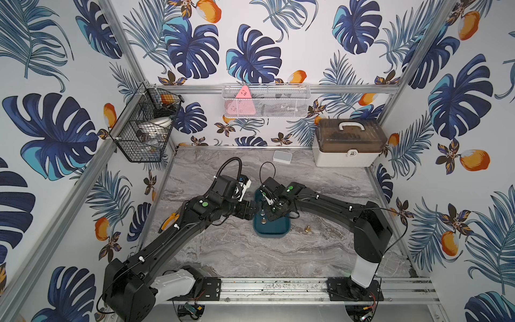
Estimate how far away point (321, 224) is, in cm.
93.5
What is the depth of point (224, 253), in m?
0.851
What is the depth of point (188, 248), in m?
0.861
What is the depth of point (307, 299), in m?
0.751
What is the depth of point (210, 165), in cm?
115.6
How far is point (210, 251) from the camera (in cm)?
85.6
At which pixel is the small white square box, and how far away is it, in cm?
(283, 157), 117.4 cm
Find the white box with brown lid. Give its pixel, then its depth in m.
(333, 147), 1.043 m
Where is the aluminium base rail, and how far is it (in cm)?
(247, 289), 77.4 cm
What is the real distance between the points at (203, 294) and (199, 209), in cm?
41.2
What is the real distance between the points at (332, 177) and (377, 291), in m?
0.548
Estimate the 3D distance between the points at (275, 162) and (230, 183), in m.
0.602
